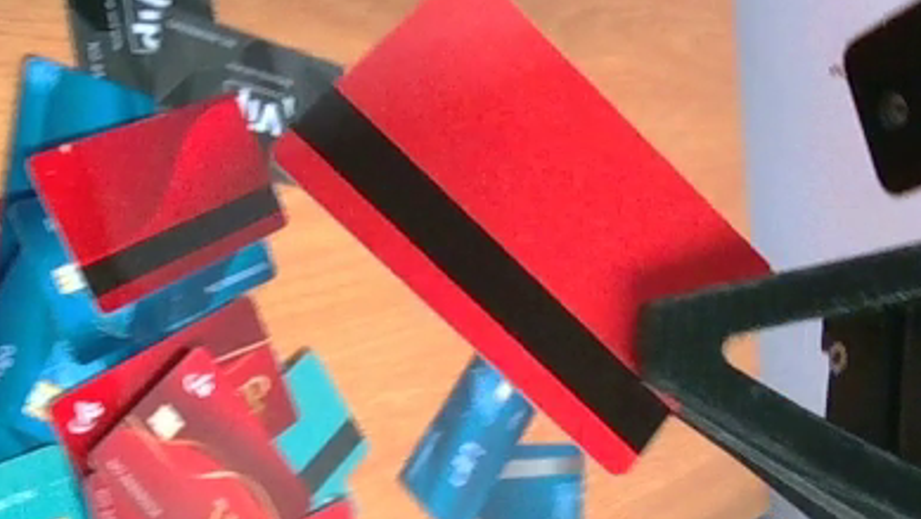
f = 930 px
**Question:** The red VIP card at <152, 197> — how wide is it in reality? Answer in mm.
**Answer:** 54 millimetres

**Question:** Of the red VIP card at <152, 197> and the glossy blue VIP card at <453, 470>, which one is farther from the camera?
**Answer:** The glossy blue VIP card

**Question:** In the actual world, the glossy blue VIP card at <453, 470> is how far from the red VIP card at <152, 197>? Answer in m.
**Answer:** 0.189 metres

